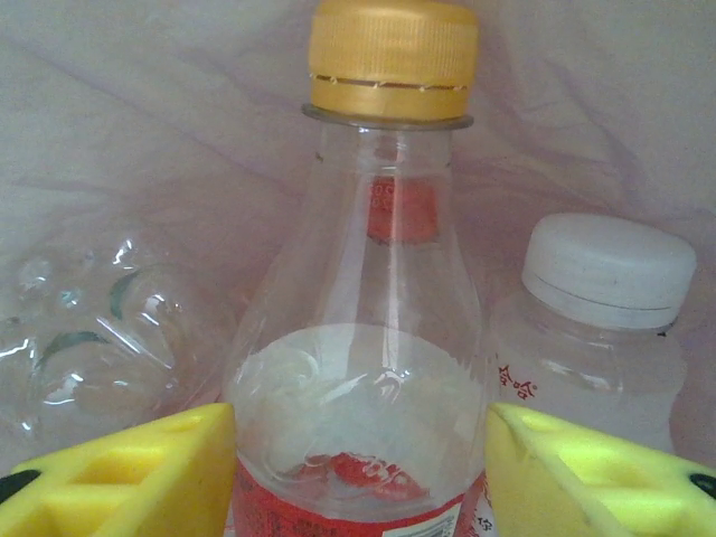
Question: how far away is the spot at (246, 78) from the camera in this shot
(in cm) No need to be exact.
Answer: 31 centimeters

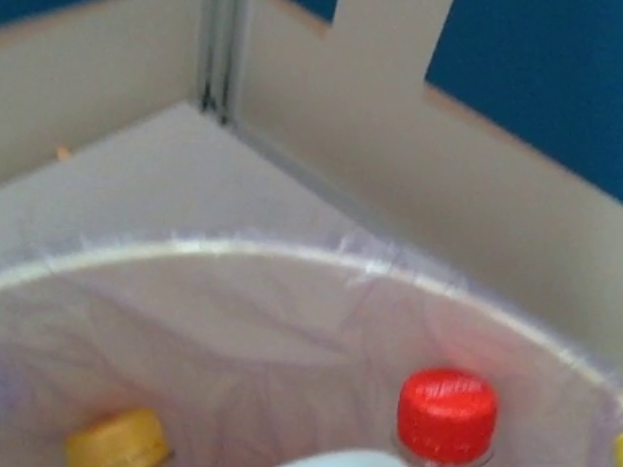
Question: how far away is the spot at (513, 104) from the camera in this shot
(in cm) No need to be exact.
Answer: 56 centimeters

